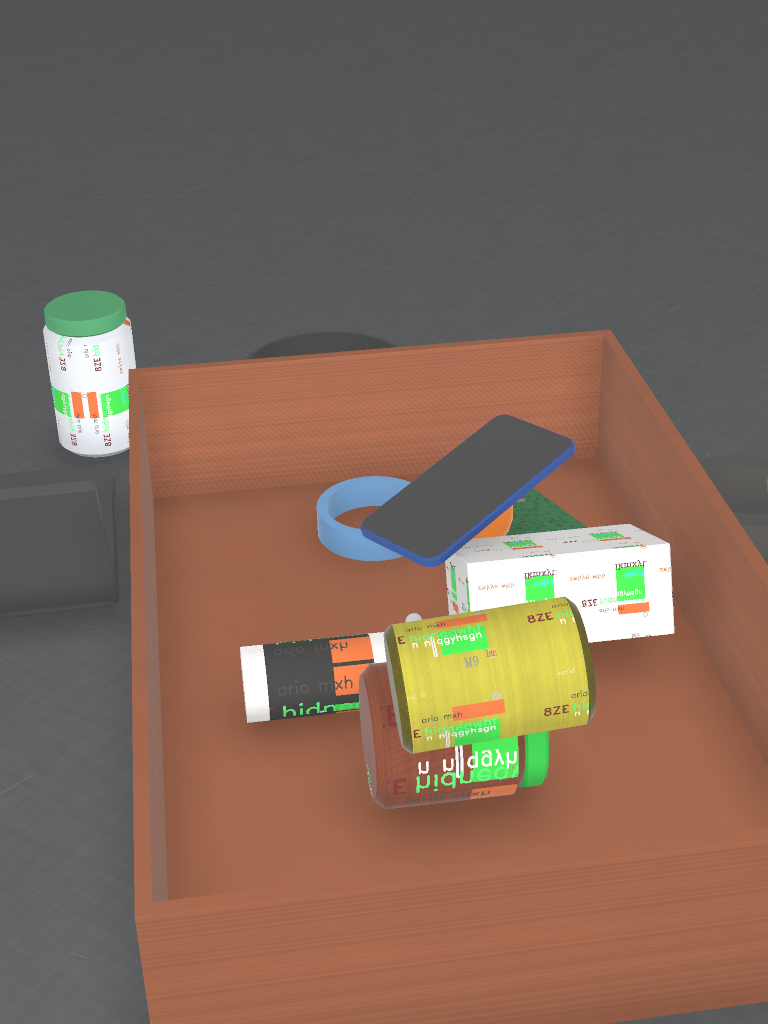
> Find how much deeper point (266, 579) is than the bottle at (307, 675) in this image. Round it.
Around 7 inches.
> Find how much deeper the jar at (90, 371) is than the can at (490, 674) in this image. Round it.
Around 18 inches.
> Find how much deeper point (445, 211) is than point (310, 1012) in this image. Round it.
Around 43 inches.
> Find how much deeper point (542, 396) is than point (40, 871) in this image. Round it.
Around 15 inches.
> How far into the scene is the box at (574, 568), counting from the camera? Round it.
Around 40 inches.
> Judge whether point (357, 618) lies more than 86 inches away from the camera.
Nope.
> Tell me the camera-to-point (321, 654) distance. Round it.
Around 40 inches.
